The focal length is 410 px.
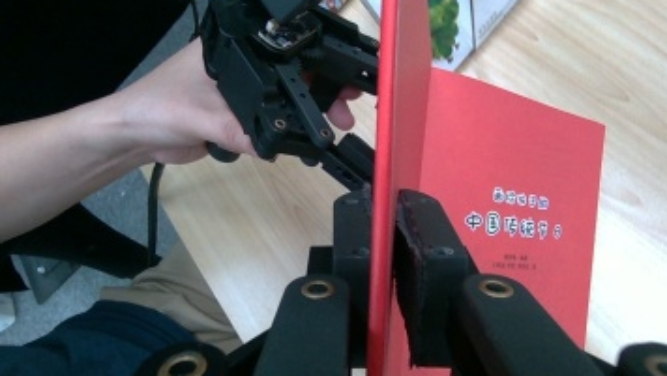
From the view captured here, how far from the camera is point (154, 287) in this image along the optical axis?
478 millimetres

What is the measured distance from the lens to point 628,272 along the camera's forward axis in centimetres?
30.6

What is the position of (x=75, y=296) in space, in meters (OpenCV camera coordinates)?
(-0.827, 0.350, 1.325)

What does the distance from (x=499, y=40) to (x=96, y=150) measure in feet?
1.182

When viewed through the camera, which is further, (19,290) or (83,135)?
(19,290)

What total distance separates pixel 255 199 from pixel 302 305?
0.387 m

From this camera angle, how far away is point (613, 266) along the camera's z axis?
31.1 centimetres

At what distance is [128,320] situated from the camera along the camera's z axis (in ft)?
1.405

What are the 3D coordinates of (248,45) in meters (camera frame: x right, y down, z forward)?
(-0.040, -0.067, 0.195)

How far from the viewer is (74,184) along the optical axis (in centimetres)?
29.1

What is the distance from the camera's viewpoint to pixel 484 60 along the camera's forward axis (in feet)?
1.296

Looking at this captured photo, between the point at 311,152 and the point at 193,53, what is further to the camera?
the point at 193,53

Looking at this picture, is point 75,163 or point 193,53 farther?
point 75,163

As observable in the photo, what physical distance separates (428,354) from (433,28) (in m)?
0.343

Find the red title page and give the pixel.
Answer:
(518, 221)

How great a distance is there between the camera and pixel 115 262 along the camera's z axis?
0.594 meters

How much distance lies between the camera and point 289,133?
192 mm

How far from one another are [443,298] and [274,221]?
1.193ft
